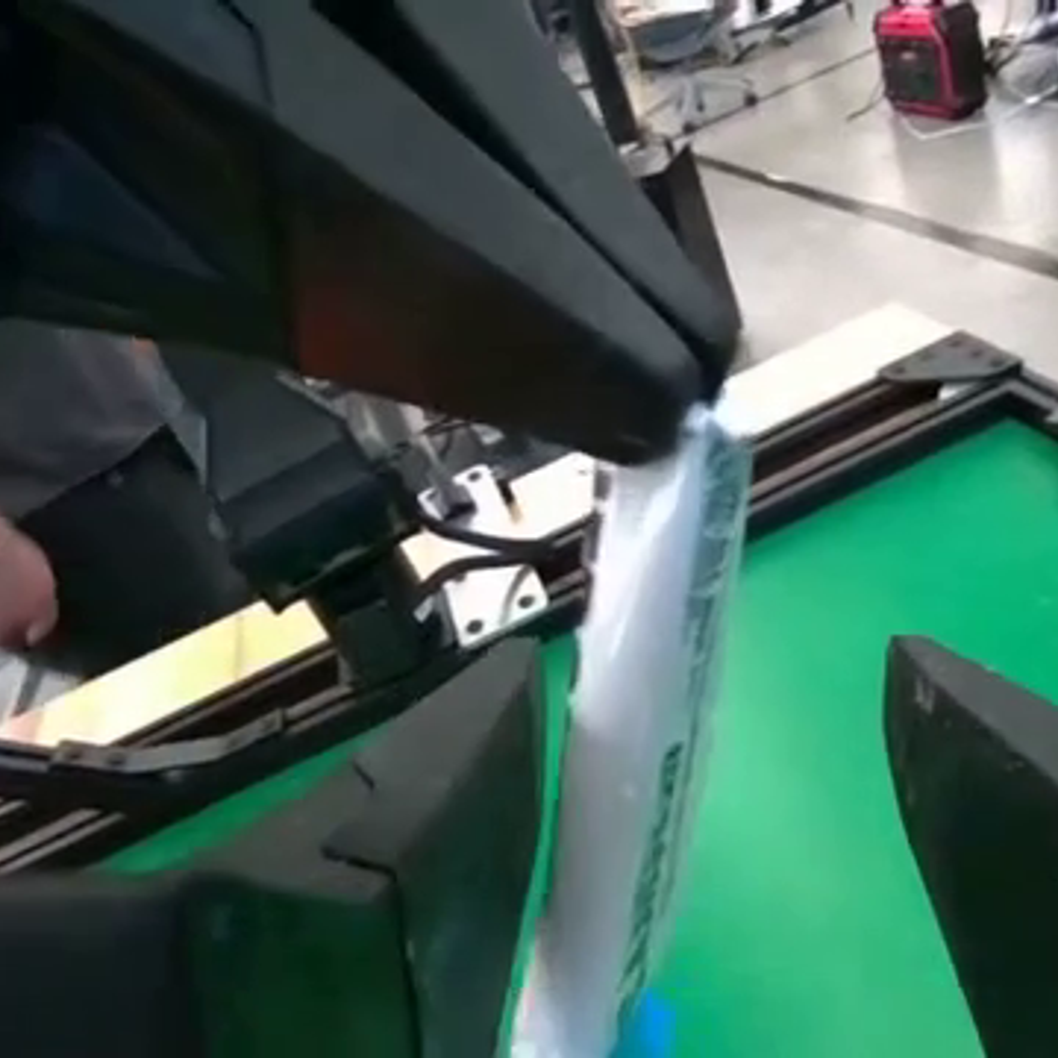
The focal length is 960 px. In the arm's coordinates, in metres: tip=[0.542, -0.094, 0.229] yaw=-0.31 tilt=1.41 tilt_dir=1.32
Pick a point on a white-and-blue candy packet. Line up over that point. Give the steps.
White-and-blue candy packet: at (653, 706)
Spot straight below the gripper: (717, 684)
Error right in the image ≈ -0.003 m
Error up in the image ≈ -0.017 m
Image right, in the arm's axes = (cos(yaw), sin(yaw)) = (cos(-0.31), sin(-0.31)) = (0.952, -0.305)
Image up, in the arm's axes = (-sin(yaw), cos(yaw)) = (0.305, 0.952)
Move = error right · image right + error up · image up = -0.003 · (0.952, -0.305) + (-0.017) · (0.305, 0.952) = (-0.008, -0.015) m
New position = tip + move = (0.542, -0.094) + (-0.008, -0.015) = (0.534, -0.109) m
Length of the move = √((-0.008)² + (-0.015)²) = 0.017 m
Lined up before moving (within 0.02 m)? 0.017 < 0.02, so yes
